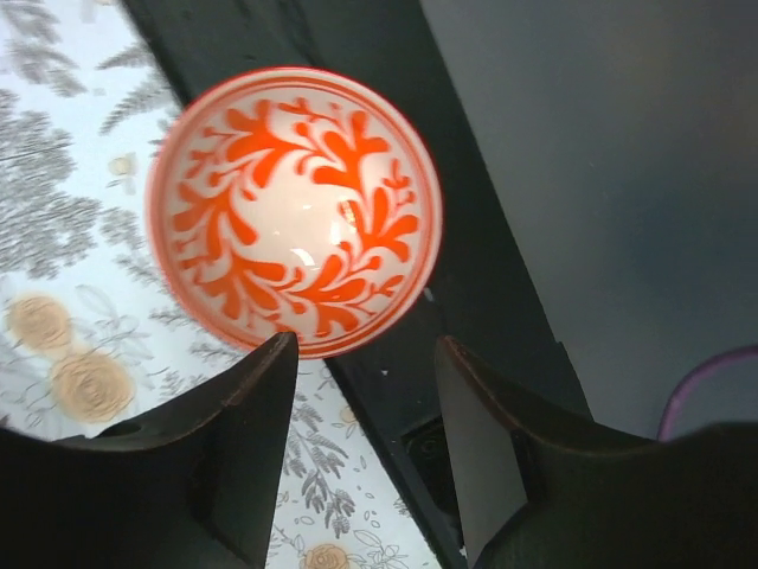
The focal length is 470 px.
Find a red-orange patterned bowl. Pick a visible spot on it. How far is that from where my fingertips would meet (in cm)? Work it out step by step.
Where the fingertips would meet: pixel (365, 345), depth: about 14.9 cm
Red-orange patterned bowl: pixel (296, 200), depth: about 21.3 cm
Forward = object depth - fingertip depth = 21.3 - 14.9 = 6.4 cm
Right of the fingertips: about -3.2 cm
Down from the fingertips: about -5.8 cm
Total distance = sqrt(forward^2 + right^2 + down^2) = sqrt(6.4^2 + (-3.2)^2 + (-5.8)^2) = 9.2 cm
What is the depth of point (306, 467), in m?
0.27
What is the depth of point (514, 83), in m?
0.23
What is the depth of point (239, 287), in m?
0.20
